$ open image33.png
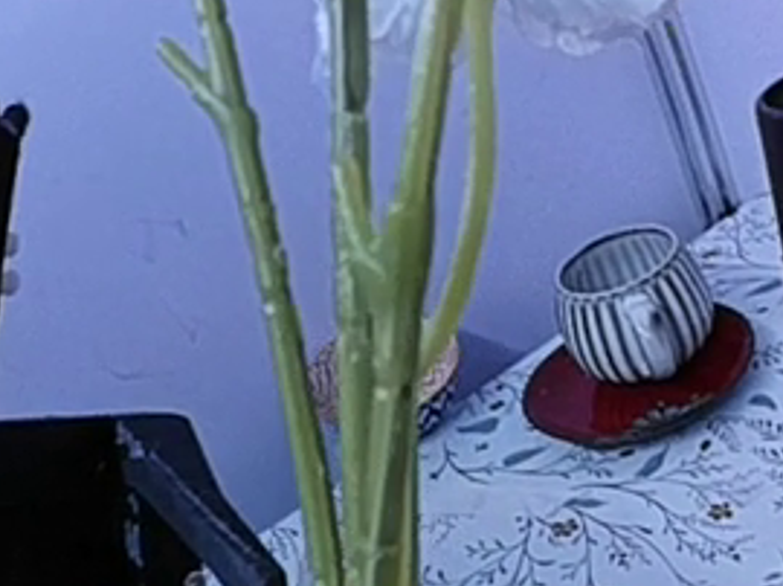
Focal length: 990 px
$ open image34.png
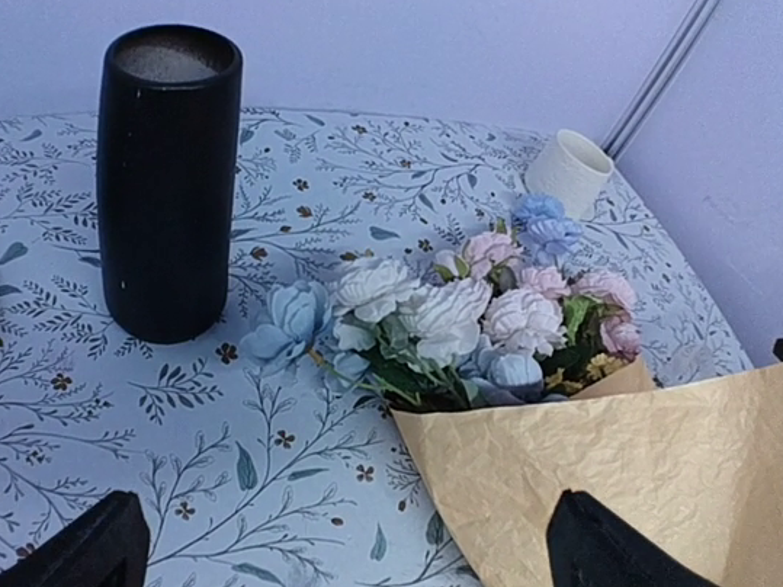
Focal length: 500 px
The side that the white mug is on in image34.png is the right.
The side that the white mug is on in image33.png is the right.
